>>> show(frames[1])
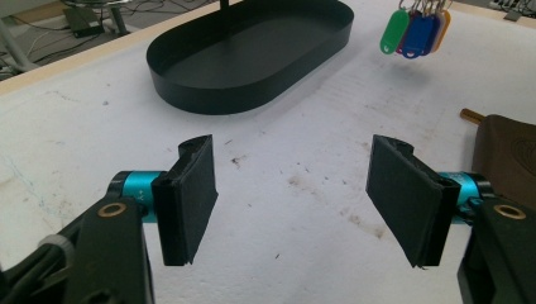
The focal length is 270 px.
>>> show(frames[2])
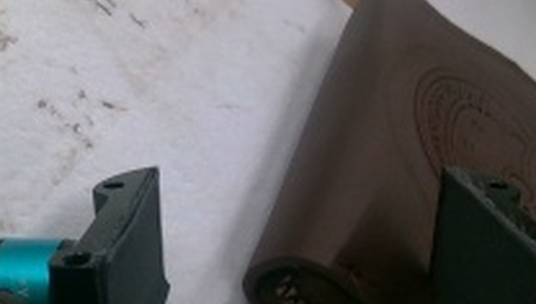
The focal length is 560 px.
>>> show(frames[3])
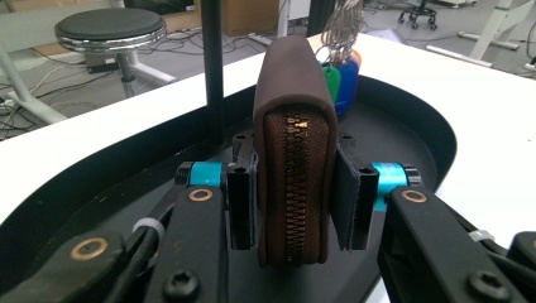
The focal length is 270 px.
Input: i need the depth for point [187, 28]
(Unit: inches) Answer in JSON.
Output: {"result_in": 93.9}
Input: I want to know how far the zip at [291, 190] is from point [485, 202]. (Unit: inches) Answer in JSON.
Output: {"result_in": 6.7}
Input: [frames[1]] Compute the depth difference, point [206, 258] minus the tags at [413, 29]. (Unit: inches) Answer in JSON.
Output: {"result_in": -4.7}
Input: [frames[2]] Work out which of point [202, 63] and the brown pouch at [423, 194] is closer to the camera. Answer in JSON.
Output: {"result": "brown pouch at [423, 194]"}
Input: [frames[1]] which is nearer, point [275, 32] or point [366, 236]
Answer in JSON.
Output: {"result": "point [366, 236]"}
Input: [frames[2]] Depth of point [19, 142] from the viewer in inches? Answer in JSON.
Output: {"result_in": 4.1}
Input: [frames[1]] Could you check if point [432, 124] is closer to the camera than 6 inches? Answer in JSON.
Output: {"result": false}
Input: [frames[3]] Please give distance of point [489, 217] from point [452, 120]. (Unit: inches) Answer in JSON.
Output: {"result_in": 4.7}
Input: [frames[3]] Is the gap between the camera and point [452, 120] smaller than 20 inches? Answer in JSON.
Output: {"result": true}
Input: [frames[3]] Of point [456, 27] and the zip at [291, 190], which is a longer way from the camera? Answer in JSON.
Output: {"result": "point [456, 27]"}
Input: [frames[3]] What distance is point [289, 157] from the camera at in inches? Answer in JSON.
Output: {"result_in": 3.4}
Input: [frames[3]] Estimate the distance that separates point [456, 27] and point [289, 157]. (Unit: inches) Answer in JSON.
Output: {"result_in": 140.7}
